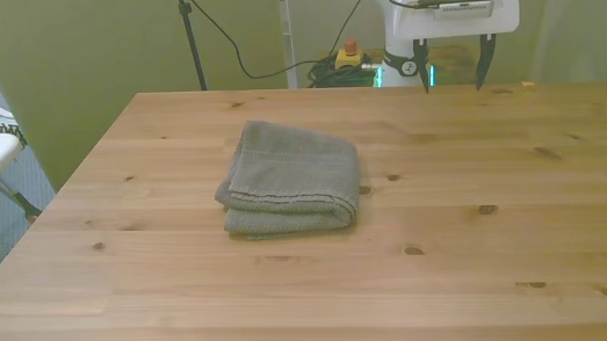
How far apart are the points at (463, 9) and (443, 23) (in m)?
0.036
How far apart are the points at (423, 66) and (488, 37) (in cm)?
11.1
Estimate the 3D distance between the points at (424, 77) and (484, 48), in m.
0.106
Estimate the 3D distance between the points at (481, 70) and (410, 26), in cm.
14.4
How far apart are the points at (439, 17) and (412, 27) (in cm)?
4.3
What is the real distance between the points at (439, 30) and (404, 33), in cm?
5.5
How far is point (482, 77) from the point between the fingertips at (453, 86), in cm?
5.0
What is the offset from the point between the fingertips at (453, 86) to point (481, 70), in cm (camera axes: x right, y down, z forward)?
3.9, -2.5, -2.7
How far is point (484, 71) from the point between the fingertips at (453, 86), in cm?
5.7
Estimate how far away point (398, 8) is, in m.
0.704
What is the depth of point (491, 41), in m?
0.736
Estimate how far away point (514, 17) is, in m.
0.711
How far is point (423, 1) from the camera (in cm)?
69.9
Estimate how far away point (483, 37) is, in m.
0.734
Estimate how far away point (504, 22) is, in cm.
71.5
